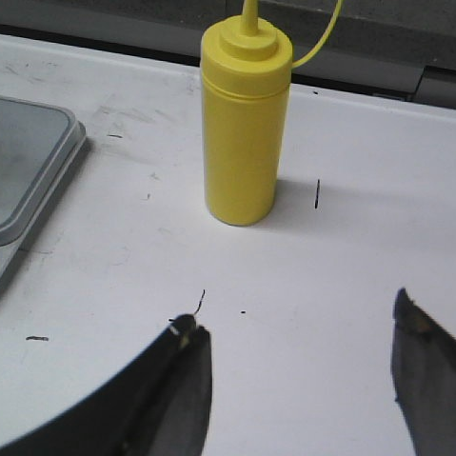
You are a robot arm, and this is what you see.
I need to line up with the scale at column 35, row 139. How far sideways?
left: 9 in
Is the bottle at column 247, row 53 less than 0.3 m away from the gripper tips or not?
yep
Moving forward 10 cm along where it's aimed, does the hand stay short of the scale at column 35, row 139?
yep
